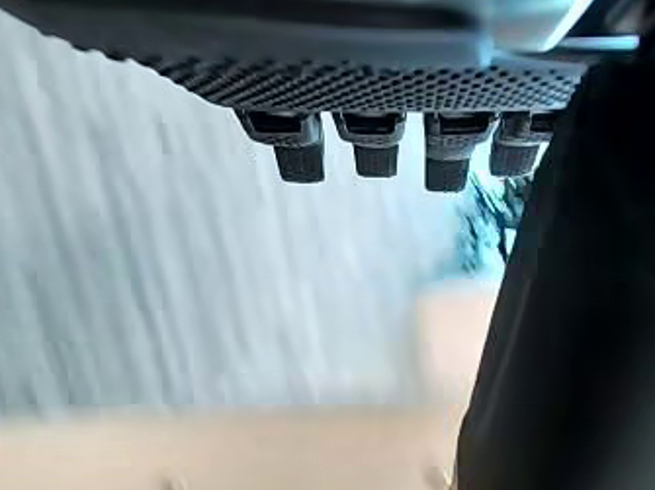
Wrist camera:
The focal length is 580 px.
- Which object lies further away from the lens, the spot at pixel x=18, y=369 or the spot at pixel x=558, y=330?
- The spot at pixel x=18, y=369.
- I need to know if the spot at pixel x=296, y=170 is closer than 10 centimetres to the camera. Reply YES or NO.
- NO.
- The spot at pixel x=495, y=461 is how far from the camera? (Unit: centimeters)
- Around 6.1 centimetres.
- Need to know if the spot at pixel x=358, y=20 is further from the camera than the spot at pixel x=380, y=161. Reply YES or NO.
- NO.
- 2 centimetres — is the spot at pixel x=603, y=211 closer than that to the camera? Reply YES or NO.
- NO.
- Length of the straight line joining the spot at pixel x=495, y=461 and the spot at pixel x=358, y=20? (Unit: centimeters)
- Around 4.6 centimetres.
